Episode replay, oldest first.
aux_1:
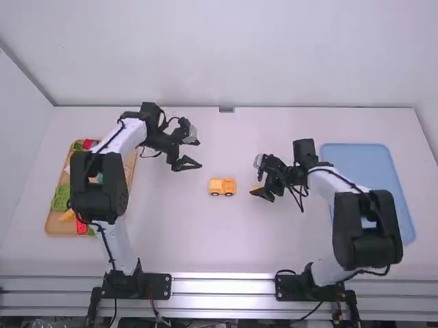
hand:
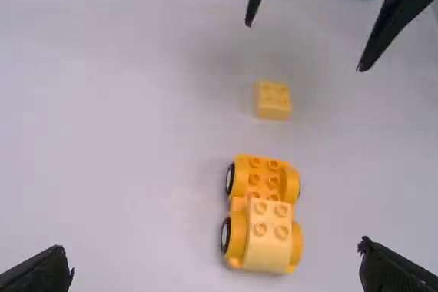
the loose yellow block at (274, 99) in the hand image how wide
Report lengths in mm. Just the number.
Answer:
37
